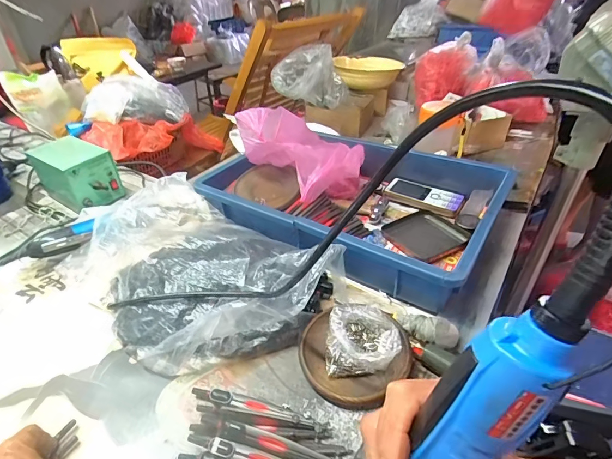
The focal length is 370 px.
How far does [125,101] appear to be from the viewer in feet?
2.940

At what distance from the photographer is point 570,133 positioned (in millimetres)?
694

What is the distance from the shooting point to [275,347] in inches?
16.60

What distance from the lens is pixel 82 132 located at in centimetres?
86.4

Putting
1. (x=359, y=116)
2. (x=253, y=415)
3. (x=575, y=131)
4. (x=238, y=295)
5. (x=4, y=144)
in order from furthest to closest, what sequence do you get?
(x=4, y=144), (x=359, y=116), (x=575, y=131), (x=238, y=295), (x=253, y=415)

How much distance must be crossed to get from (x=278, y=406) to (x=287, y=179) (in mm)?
358

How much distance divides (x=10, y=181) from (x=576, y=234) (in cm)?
187.2

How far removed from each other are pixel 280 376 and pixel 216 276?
14.0 cm

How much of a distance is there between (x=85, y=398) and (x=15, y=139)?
93.4 cm

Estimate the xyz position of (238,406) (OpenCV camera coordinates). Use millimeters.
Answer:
(-67, 175, 362)

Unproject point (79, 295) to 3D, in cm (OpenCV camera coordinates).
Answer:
(-31.7, 9.3, 49.8)

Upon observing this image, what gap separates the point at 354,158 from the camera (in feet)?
1.902

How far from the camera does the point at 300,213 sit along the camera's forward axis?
0.582 m

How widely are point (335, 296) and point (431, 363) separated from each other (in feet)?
0.471

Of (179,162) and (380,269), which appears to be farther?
(179,162)

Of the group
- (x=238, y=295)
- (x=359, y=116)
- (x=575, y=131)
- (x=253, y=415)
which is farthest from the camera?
(x=359, y=116)

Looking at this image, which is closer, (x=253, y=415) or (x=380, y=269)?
(x=253, y=415)

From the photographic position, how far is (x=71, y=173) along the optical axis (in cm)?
62.0

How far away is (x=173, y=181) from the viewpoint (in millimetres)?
603

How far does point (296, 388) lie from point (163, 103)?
0.869 metres

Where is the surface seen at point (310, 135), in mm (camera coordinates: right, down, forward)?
(8, -169, 666)

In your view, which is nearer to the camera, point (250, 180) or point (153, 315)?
point (153, 315)

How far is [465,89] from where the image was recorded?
0.884 m
